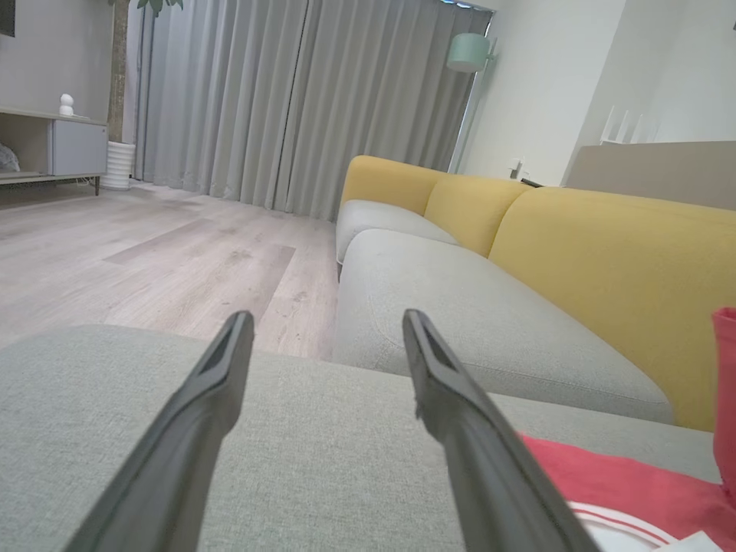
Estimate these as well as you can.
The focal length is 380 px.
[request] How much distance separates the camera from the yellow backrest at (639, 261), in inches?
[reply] Approximately 36.2 in.
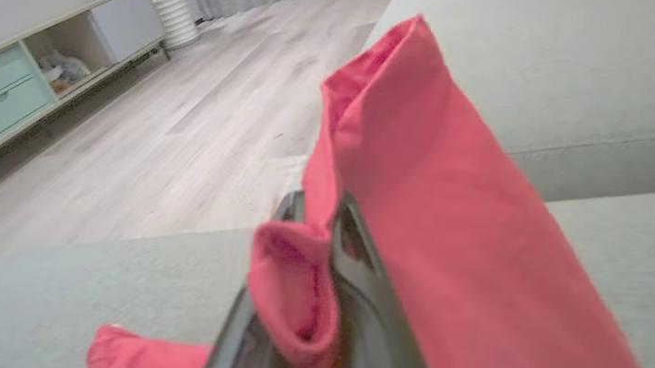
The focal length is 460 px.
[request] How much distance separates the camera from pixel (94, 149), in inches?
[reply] Approximately 74.0 in.
